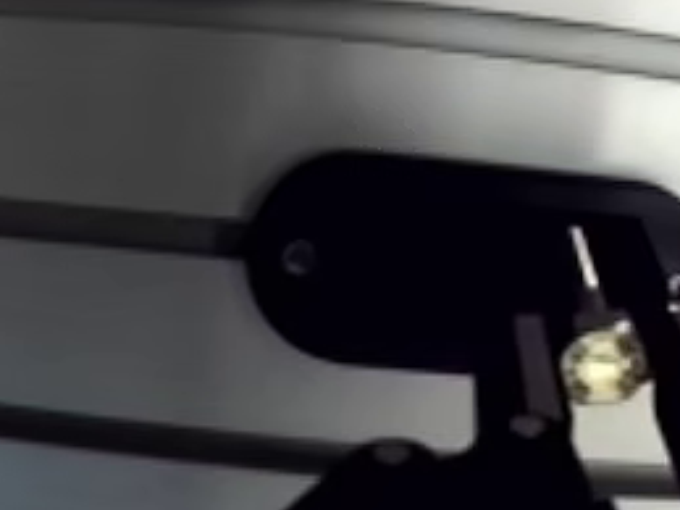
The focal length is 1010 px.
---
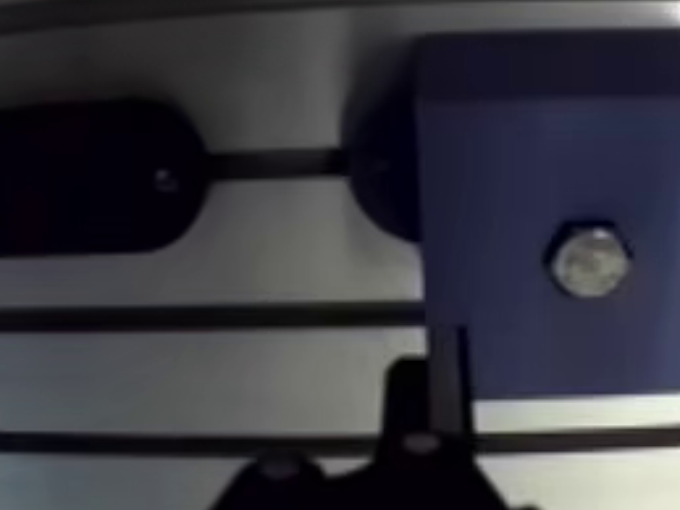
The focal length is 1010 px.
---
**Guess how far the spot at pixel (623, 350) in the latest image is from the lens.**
9.1 in

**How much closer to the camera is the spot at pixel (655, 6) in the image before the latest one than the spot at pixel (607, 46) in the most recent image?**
1.8 in

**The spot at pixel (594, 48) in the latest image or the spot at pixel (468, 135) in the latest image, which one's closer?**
the spot at pixel (468, 135) in the latest image

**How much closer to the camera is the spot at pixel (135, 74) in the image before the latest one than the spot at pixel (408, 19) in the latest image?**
2.3 in

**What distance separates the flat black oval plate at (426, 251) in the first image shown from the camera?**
8.2 in

